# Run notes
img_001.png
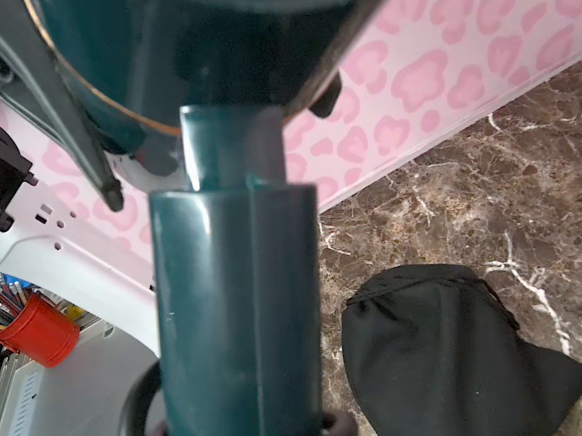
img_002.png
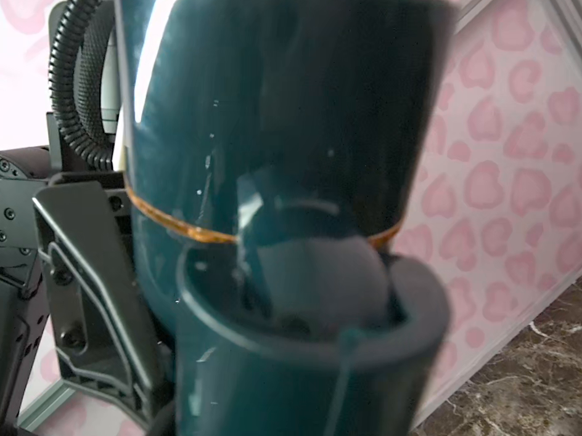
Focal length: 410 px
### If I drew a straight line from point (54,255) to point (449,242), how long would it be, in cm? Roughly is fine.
66 cm.

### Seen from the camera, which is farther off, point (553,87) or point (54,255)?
Point (553,87).

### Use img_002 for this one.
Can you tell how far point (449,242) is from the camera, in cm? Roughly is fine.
70 cm.

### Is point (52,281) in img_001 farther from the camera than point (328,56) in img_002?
Yes.

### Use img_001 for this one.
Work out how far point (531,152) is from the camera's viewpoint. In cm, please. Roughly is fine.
57 cm.

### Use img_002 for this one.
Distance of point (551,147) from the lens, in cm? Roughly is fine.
72 cm.

